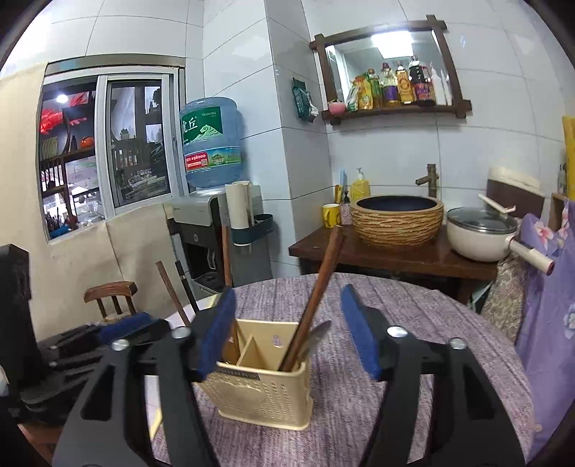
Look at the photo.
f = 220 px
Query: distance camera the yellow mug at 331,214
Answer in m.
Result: ~1.05 m
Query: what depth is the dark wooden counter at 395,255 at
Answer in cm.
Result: ~67 cm
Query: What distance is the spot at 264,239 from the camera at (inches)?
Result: ~40 in
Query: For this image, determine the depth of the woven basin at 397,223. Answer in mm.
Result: ~640 mm
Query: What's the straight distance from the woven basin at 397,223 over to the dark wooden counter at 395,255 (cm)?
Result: ~11 cm
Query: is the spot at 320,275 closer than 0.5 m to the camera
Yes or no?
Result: yes
